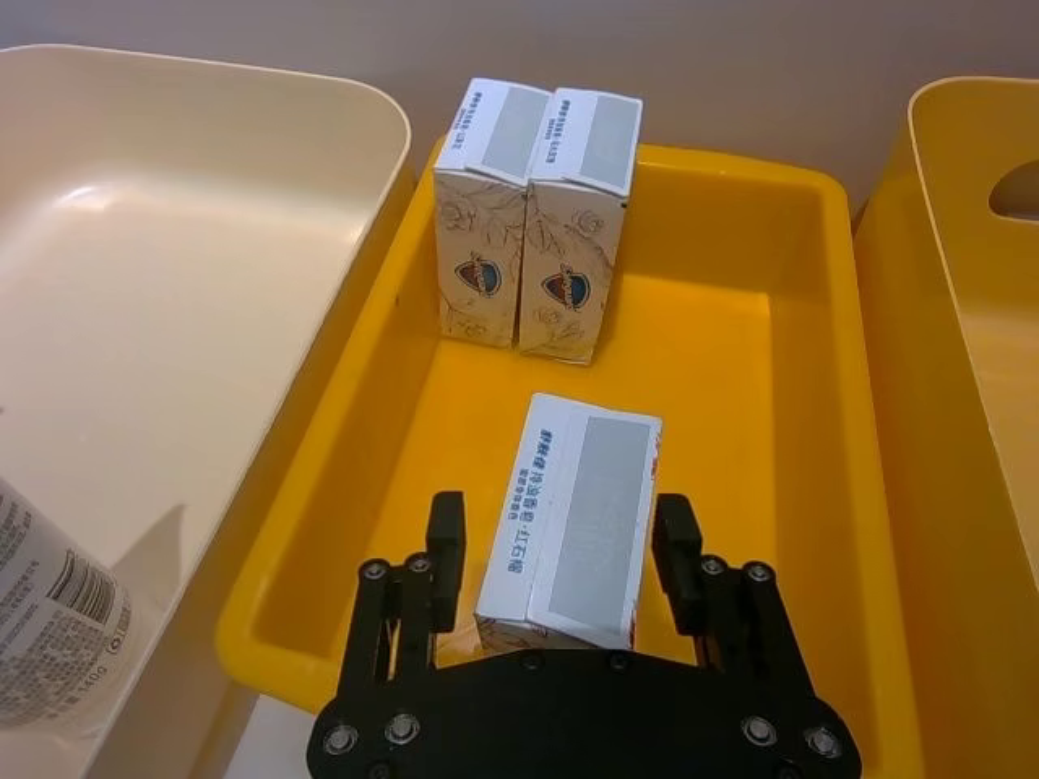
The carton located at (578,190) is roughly three centimetres across.
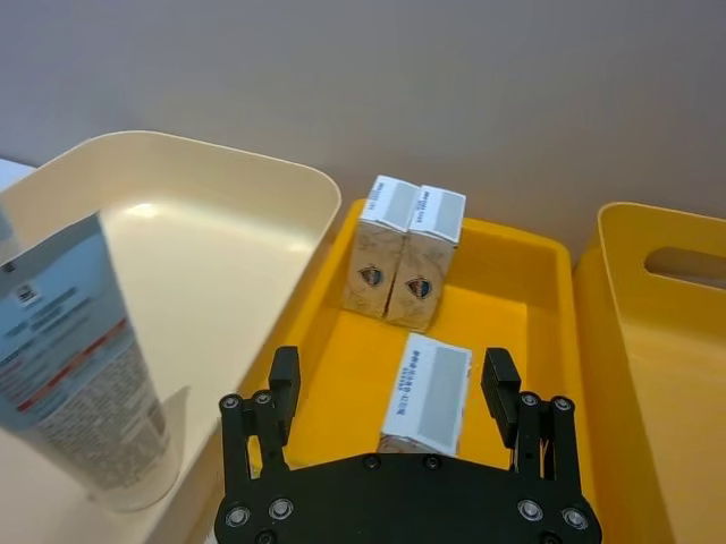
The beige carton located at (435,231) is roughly three centimetres across.
